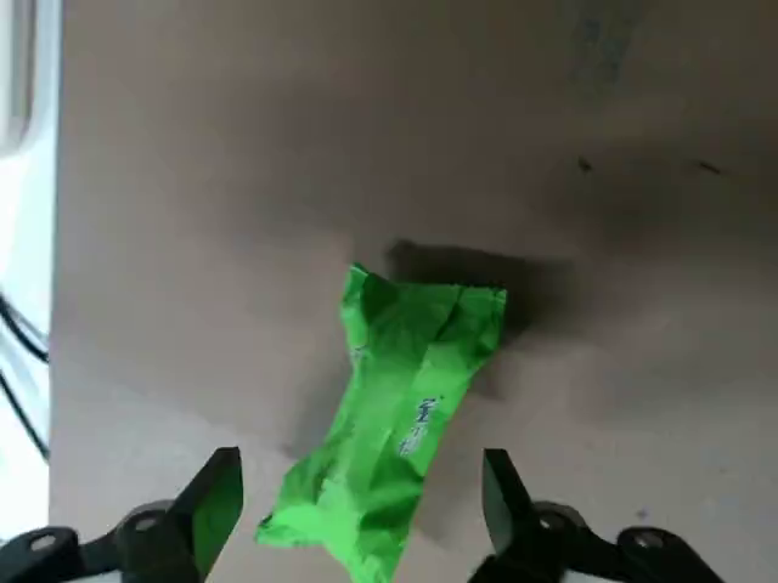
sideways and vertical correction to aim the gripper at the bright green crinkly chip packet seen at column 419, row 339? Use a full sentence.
The end effector points straight at the bright green crinkly chip packet after shifting 18 mm to the right and 40 mm up.
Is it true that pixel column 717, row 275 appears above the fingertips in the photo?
Yes.
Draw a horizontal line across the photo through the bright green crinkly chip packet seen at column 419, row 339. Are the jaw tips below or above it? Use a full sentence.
The jaw tips appear below the bright green crinkly chip packet seen at column 419, row 339 in the photo.
